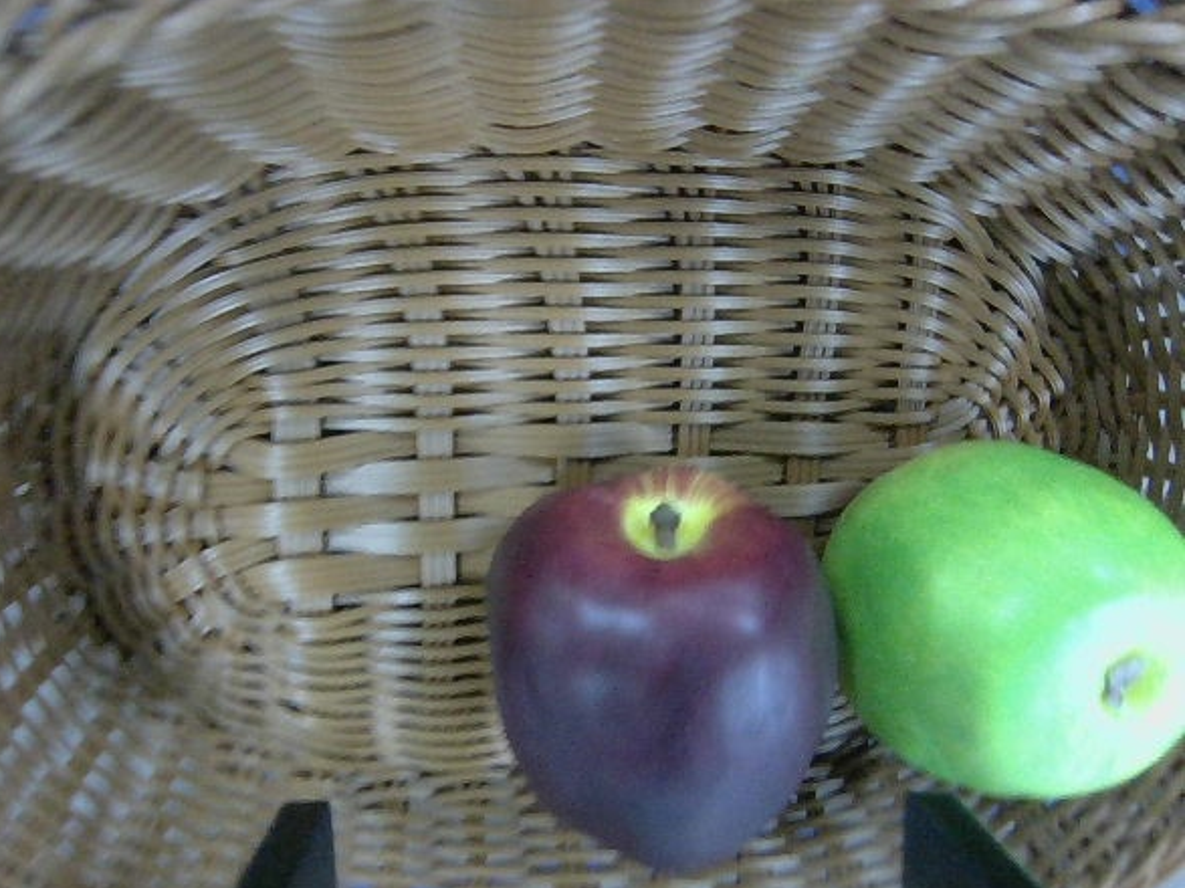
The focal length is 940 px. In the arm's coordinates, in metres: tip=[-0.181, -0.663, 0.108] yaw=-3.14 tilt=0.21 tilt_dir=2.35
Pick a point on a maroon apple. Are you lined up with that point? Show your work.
Maroon apple: at (659, 673)
Spot straight below the gripper: (582, 735)
Error right in the image ≈ 0.015 m
Error up in the image ≈ 0.014 m
Image right, in the arm's axes = (cos(yaw), sin(yaw)) = (cos(-3.14), sin(-3.14)) = (-1.000, -0.002)
Image up, in the arm's axes = (-sin(yaw), cos(yaw)) = (0.002, -1.000)
Move = error right * image right + error up * image up = 0.015 * (-1.000, -0.002) + 0.014 * (0.002, -1.000) = (-0.015, -0.014) m
Goal = tip + move = (-0.181, -0.663) + (-0.015, -0.014) = (-0.196, -0.677) m
Distance to move = sqrt((-0.015)^2 + (-0.014)^2) = 0.021 m
Lined up (within 0.02 m)? 0.021 >= 0.02, so no
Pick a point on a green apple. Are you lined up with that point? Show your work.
Green apple: at (1016, 610)
Spot straight below the gripper: (582, 735)
Error right in the image ≈ 0.092 m
Error up in the image ≈ 0.020 m
Image right, in the arm's axes = (cos(yaw), sin(yaw)) = (cos(-3.14), sin(-3.14)) = (-1.000, -0.002)
Image up, in the arm's axes = (-sin(yaw), cos(yaw)) = (0.002, -1.000)
Move = error right * image right + error up * image up = 0.092 * (-1.000, -0.002) + 0.020 * (0.002, -1.000) = (-0.092, -0.020) m
Goal = tip + move = (-0.181, -0.663) + (-0.092, -0.020) = (-0.273, -0.683) m
Distance to move = sqrt((-0.092)^2 + (-0.020)^2) = 0.094 m
Lined up (within 0.02 m)? 0.094 >= 0.02, so no
